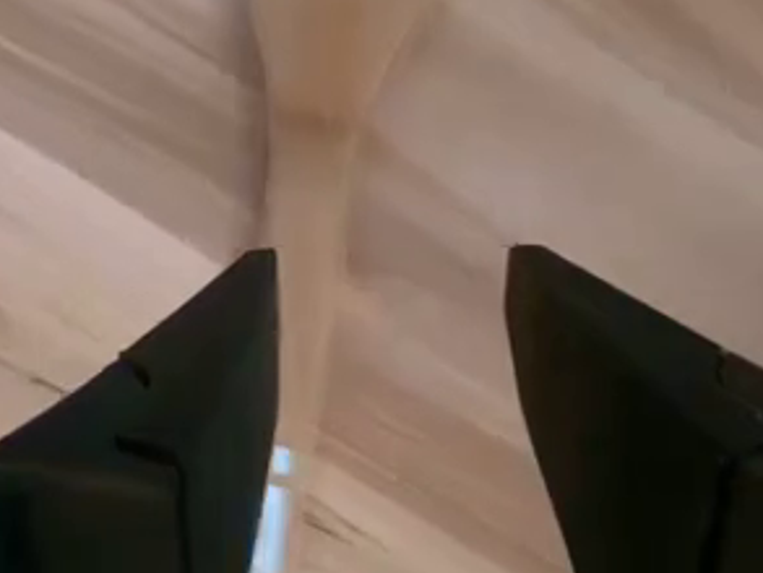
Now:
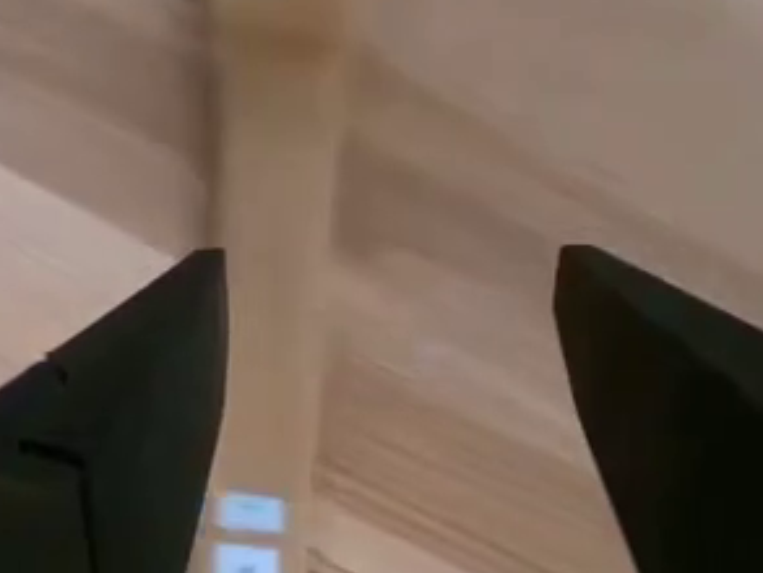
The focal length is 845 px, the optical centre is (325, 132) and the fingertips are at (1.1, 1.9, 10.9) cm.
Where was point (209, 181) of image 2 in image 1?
[258, 215]
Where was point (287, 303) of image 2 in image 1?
[306, 307]
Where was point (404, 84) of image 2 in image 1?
[396, 157]
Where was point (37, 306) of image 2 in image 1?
[122, 296]
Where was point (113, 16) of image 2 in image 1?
[201, 99]
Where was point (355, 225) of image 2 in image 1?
[358, 253]
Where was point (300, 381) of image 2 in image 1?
[310, 365]
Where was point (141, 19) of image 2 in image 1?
[221, 103]
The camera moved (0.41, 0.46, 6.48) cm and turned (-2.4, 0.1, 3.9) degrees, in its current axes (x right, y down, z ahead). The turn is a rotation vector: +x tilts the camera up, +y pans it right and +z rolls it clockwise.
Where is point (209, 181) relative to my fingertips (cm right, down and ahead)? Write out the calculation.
Match in image 1: (258, 215)
Lens distortion: small
Without the rotation = (258, 215) rotated by (2.4, -0.1, -3.9) degrees = (261, 184)
Parallax in x = 261 − 209 = 52 px
Pixels from centre = 261 − 325 = -64 px
Depth = (focal length × move right − pixels from centre × move ahead) / parallax = (845 × 0.41 − (-64) × 6.48) / 52 = (346.45 − (-414.72)) / 52 = 761.17 / 52 = 14.6 cm
Right of the camera = (x − centre x) × depth / focal length = (209 − 325) × 14.6 / 845 = -2.0 cm
Down from the camera = (y − centre y) × depth / focal length = (181 − 132) × 14.6 / 845 = 0.8 cm
Offset = (right, down, depth) − fingertips = (-2.0, 0.8, 14.6) − (1.1, 1.9, 10.9) = (-3.1, -1.1, 3.7) cm
Between the fingers? no
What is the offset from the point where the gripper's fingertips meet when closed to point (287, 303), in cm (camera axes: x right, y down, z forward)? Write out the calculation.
Match in image 1: (306, 307)
Lens distortion: small
Without the rotation = (306, 307) rotated by (2.4, -0.1, -3.9) degrees = (315, 271)
Parallax in y = 271 − 303 = -32 px
Pixels from centre = 271 − 132 = 139 px
Depth = (focal length × move down − pixels from centre × move ahead) / parallax = (845 × 0.46 − 139 × 6.48) / (-32) = (388.7 − 900.72) / (-32) = -512.02 / (-32) = 16.0 cm
Right of the camera = (x − centre x) × depth / focal length = (287 − 325) × 16.0 / 845 = -0.7 cm
Down from the camera = (y − centre y) × depth / focal length = (303 − 132) × 16.0 / 845 = 3.2 cm
Offset = (right, down, depth) − fingertips = (-0.7, 3.2, 16.0) − (1.1, 1.9, 10.9) = (-1.8, 1.3, 5.1) cm
Between the fingers? no
